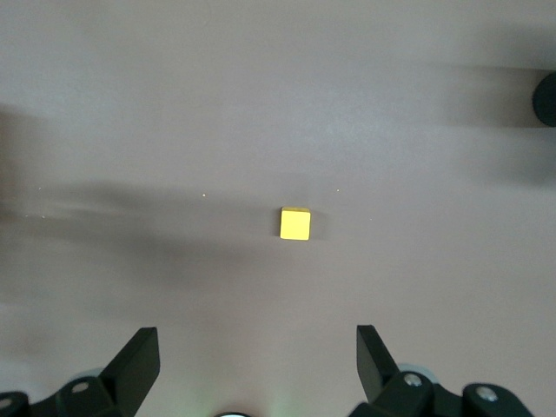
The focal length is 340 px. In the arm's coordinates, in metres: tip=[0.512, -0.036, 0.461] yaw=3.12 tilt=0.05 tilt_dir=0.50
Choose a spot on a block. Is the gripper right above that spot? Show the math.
Block: pixel (295, 223)
Where the gripper would land: (283, 209)
Gap right in the picture ≈ 0.022 m
Gap up in the picture ≈ -0.024 m
Picture right, in the arm's axes = (cos(yaw), sin(yaw)) = (cos(3.12), sin(3.12)) = (-1.000, 0.022)
Picture up, in the arm's axes = (-sin(yaw), cos(yaw)) = (-0.022, -1.000)
Move = gap right × picture right + gap up × picture up = 0.022 × (-1.000, 0.022) + (-0.024) × (-0.022, -1.000) = (-0.021, 0.024) m
Goal = tip + move = (0.512, -0.036) + (-0.021, 0.024) = (0.491, -0.012) m
Length of the move = √((-0.021)² + 0.024²) = 0.032 m
Lined up (within 0.02 m)? 0.032 ≥ 0.02, so no
